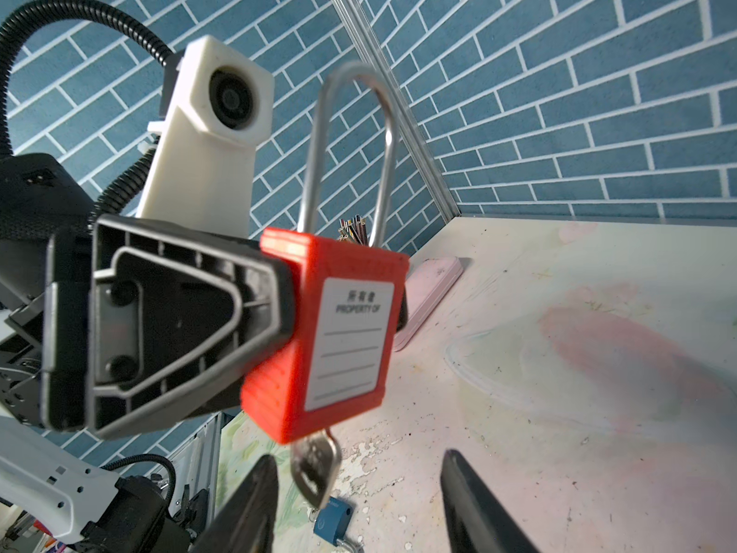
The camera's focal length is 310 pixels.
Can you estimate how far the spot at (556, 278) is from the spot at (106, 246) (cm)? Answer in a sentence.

The 3D distance between the spot at (106, 246) and the spot at (556, 278) comes to 48.5 centimetres.

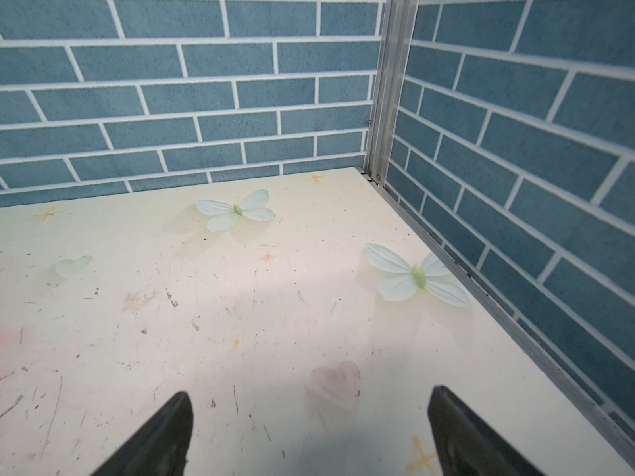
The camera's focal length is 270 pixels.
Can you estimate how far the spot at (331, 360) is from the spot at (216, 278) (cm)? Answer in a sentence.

The 3D distance between the spot at (216, 278) and the spot at (331, 360) comes to 13.9 centimetres.

